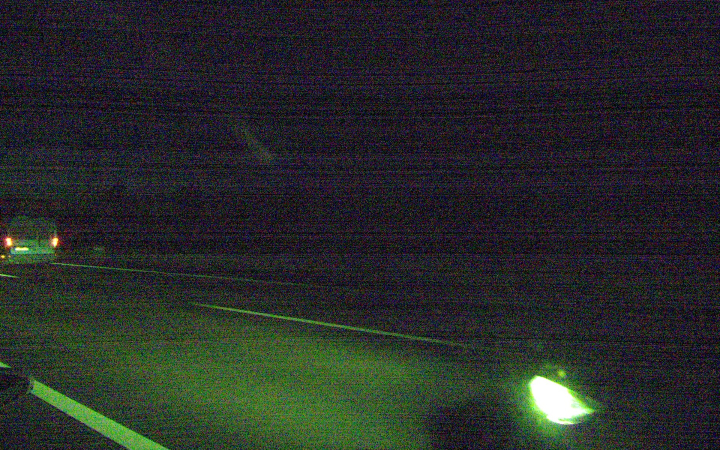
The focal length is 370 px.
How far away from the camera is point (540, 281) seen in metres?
11.8

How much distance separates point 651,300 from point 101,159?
310 feet

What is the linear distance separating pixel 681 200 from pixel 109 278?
25.5m

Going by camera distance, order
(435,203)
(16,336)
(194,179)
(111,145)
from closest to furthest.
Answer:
(16,336), (435,203), (194,179), (111,145)

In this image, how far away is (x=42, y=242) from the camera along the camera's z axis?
17.7 m

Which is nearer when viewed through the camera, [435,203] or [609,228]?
[609,228]

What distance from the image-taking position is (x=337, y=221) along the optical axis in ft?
143

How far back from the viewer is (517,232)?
131 ft

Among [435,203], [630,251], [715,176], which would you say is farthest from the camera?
[435,203]

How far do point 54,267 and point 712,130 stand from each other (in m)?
34.5

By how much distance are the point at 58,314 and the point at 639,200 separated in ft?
86.6

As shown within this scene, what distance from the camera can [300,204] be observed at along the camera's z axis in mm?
42278

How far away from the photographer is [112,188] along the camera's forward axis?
56.1 metres

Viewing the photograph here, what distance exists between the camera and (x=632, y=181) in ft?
72.5

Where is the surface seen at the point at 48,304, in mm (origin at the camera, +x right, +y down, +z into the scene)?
(-7012, 1562, 8274)

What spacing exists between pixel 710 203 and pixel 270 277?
19.6 meters

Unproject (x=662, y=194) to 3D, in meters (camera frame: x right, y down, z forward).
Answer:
(15.85, -1.91, 19.34)

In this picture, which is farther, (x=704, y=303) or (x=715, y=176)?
(x=715, y=176)

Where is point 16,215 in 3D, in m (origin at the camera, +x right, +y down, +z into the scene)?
(-16.73, -0.80, 17.92)

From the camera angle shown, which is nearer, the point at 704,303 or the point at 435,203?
the point at 704,303

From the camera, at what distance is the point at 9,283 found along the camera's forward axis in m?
11.7

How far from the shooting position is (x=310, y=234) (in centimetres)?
4151

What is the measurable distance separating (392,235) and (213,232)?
2537cm
